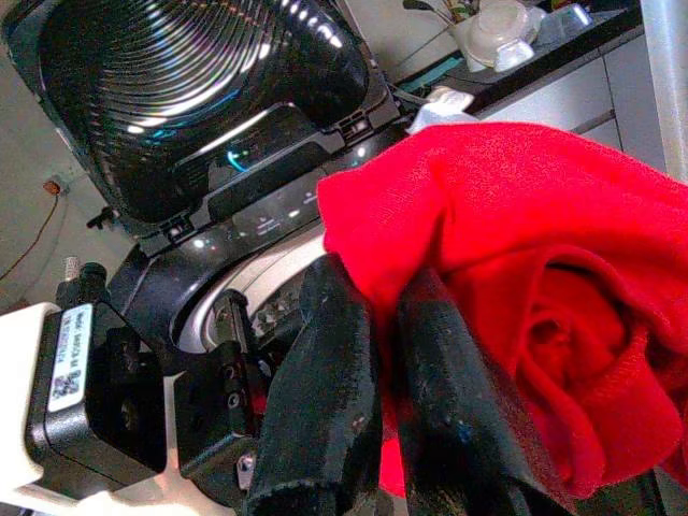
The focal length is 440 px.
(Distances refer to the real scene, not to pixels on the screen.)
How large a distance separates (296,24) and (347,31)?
0.238 feet

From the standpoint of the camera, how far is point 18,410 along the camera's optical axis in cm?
9.1

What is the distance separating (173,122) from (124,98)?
7.6 centimetres

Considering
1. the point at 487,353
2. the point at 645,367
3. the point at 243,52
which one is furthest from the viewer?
the point at 243,52

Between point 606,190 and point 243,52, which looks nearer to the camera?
point 606,190

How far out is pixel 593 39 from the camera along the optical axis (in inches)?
26.57

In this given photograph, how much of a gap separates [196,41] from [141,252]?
404mm

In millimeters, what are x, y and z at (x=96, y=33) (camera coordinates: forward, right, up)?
(615, -350, 310)

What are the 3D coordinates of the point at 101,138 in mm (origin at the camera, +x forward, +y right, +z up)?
(669, -373, 177)

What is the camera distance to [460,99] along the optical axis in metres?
0.755

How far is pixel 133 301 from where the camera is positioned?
2.370 feet

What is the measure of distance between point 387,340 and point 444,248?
2.4 cm

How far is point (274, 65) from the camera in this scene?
0.625m

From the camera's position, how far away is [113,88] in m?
0.639

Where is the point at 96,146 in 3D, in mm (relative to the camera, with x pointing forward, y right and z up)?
(675, -384, 165)

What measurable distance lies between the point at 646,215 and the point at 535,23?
3.263 ft

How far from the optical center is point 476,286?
9.0 centimetres

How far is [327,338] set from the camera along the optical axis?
66 mm

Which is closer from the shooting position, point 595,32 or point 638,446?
point 638,446

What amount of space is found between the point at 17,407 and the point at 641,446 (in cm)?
12.7

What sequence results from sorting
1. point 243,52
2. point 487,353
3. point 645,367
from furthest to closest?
point 243,52, point 645,367, point 487,353

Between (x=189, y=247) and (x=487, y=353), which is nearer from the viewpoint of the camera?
(x=487, y=353)

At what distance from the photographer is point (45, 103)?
650 mm
